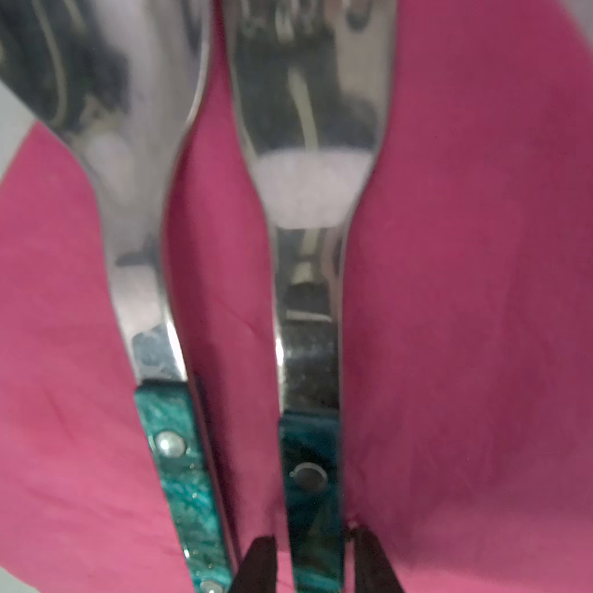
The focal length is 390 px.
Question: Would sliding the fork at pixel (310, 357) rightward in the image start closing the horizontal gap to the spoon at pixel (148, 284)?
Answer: No

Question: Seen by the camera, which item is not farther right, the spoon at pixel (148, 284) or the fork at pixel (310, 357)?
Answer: The spoon

